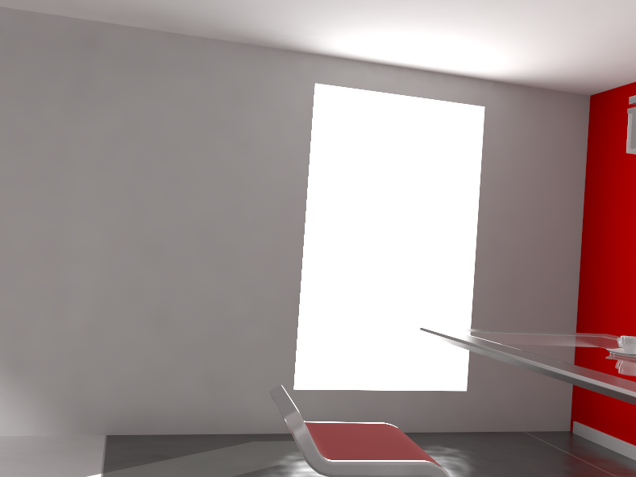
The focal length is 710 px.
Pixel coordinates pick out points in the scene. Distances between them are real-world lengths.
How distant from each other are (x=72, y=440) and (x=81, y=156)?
1.74 metres

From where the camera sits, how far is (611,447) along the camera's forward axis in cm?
493

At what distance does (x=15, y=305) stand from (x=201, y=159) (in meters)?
1.46

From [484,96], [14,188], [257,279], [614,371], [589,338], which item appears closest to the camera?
[614,371]

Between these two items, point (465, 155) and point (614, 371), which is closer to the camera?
point (614, 371)

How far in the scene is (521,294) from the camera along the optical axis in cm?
532

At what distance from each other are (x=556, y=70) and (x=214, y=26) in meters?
2.32

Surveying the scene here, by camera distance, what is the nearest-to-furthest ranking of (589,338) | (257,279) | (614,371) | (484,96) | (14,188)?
(614,371), (589,338), (14,188), (257,279), (484,96)

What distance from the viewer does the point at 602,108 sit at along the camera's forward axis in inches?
209

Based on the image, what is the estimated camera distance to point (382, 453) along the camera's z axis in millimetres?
1842

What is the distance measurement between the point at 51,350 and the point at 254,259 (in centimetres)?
137

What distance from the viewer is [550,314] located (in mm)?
5392

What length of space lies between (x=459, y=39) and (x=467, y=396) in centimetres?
254

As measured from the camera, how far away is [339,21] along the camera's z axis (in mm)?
4176

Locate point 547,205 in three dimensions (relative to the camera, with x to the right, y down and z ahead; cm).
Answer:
(175, -25, 538)

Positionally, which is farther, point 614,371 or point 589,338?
point 589,338

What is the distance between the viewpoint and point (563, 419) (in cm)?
542

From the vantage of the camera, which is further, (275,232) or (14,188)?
(275,232)

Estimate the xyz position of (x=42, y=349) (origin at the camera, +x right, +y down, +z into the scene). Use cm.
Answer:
(-170, 68, 447)

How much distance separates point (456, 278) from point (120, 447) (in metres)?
2.71

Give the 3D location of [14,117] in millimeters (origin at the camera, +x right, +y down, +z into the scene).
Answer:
(-1847, -740, 4429)

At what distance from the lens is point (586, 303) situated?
17.5ft

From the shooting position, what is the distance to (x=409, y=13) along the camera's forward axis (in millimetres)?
3944
